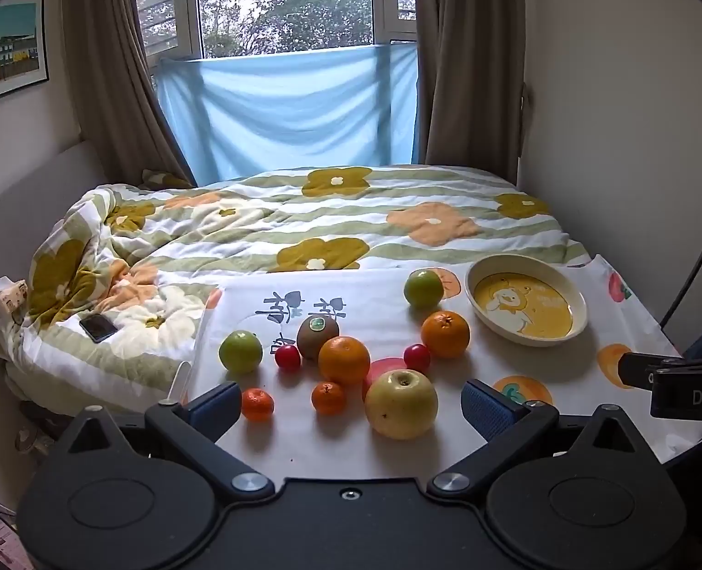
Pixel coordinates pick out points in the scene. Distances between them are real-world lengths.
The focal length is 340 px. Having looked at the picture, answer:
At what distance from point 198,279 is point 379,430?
2.518 feet

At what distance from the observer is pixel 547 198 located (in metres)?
1.322

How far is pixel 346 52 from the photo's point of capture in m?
1.389

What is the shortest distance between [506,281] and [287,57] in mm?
1504

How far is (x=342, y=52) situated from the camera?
138.5 cm

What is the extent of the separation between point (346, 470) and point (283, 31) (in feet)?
5.808

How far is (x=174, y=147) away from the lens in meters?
1.508

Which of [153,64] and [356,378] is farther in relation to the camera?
[153,64]

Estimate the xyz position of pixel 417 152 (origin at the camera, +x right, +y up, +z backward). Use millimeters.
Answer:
(341, 684, -1643)

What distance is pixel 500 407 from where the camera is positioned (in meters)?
0.107

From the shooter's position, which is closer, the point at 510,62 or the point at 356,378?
the point at 356,378

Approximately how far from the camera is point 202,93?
1418 millimetres

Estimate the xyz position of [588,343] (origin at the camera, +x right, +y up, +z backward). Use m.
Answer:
(0.349, -0.081, -0.408)

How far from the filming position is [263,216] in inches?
45.82

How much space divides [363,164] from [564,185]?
1.018 meters

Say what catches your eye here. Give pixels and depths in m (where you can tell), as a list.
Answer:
- phone (98, 327): 0.739 m
- white fruit-print cloth (563, 369): 0.378 m
- kiwi (317, 335): 0.405 m
- flowered quilt (311, 217): 1.133 m
- yellow apple (401, 405): 0.300 m
- cream bowl (476, 297)

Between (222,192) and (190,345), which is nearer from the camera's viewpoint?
(190,345)

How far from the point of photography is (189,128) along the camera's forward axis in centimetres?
151.6
